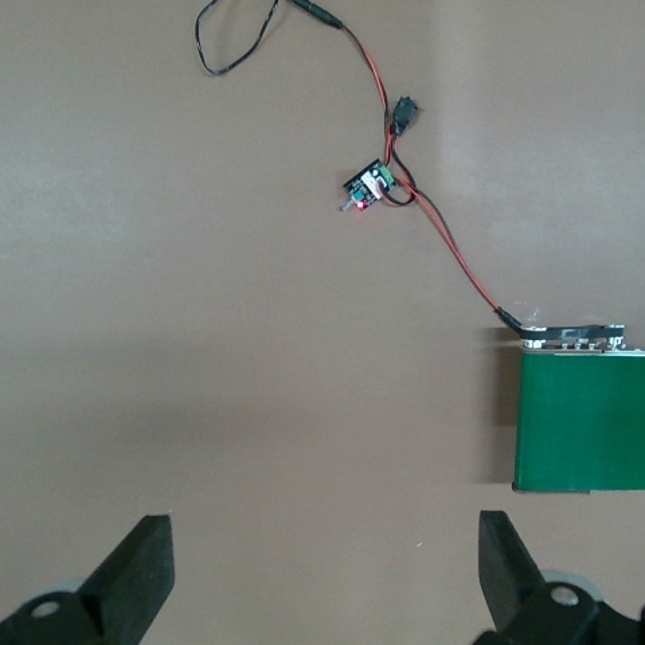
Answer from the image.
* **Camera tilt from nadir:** 8°
